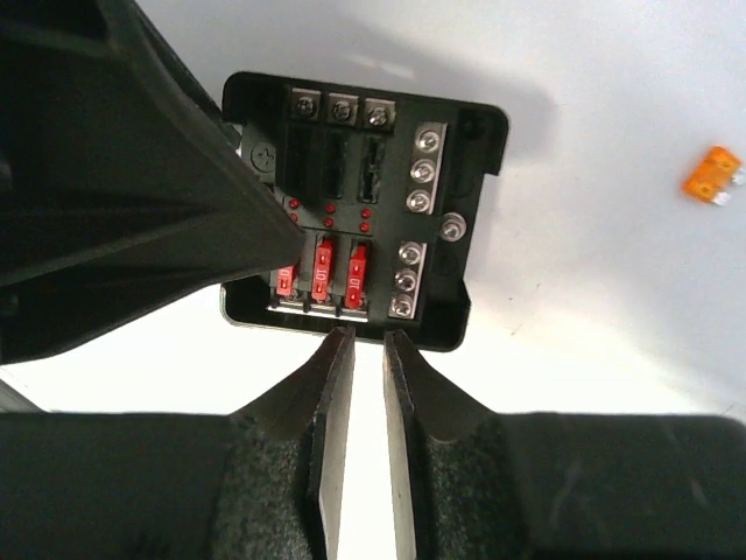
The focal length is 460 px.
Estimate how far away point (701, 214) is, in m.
0.18
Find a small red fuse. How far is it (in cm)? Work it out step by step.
Location: (356, 279)
Edge pixels: (352, 308), (360, 245)
Apparent size = sqrt((360 - 352)^2 + (308 - 245)^2) = 64 px
Actual size ≈ 2.4 cm
Distance from the camera = focal length * actual size / apparent size = 460 * 2.4 / 64 = 17.2 cm
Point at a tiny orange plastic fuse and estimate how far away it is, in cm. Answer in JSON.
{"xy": [718, 168], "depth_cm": 17.4}
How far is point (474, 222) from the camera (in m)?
0.17
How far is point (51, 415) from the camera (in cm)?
3.4
